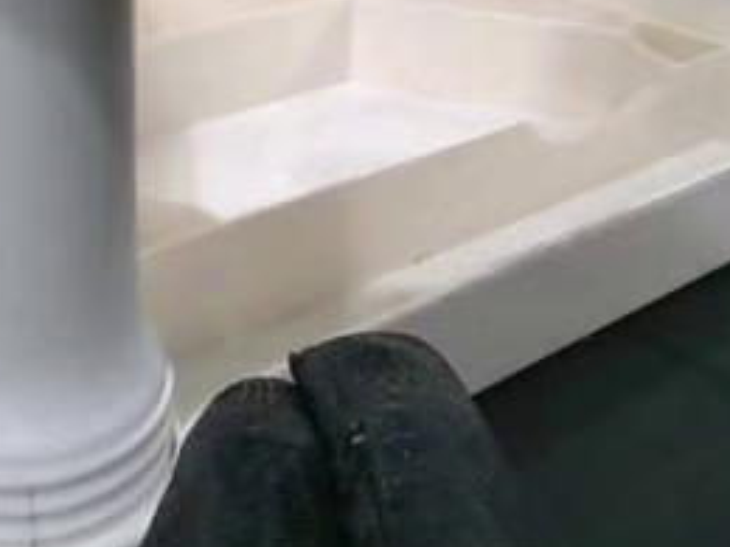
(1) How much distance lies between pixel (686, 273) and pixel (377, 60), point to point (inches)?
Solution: Approximately 5.6 inches
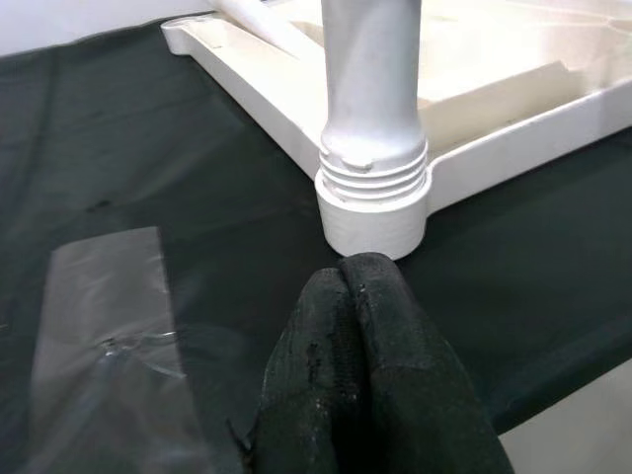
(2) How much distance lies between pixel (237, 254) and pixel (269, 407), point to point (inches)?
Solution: Approximately 6.2 inches
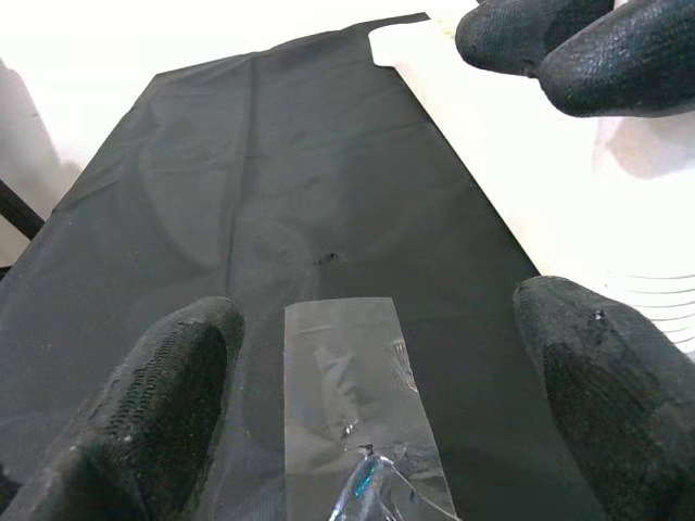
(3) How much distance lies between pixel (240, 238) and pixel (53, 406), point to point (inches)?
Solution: Approximately 5.7 inches
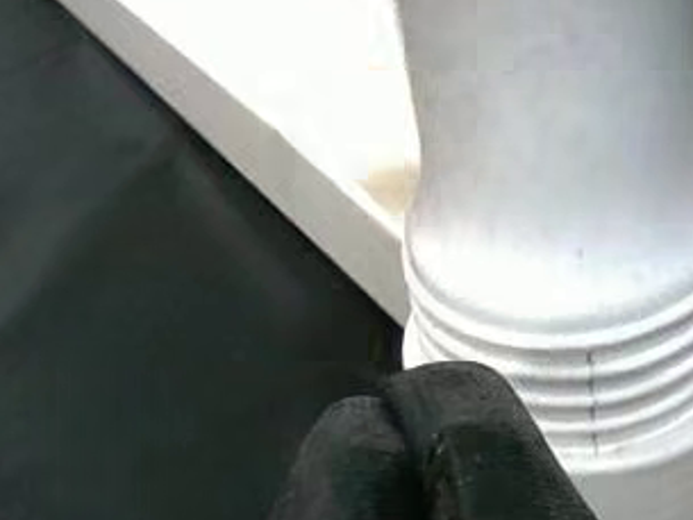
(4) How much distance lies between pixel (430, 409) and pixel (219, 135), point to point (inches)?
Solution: Approximately 7.3 inches
